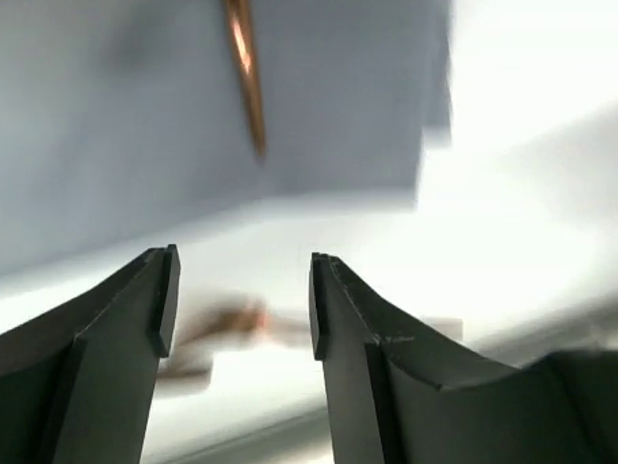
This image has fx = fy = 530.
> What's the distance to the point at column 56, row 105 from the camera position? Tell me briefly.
Approximately 17.0 cm.
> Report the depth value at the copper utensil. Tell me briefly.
17.8 cm or so.
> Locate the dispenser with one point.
I can't spot any dispenser.
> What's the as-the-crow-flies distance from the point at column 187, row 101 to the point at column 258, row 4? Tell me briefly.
Close to 4.2 cm.
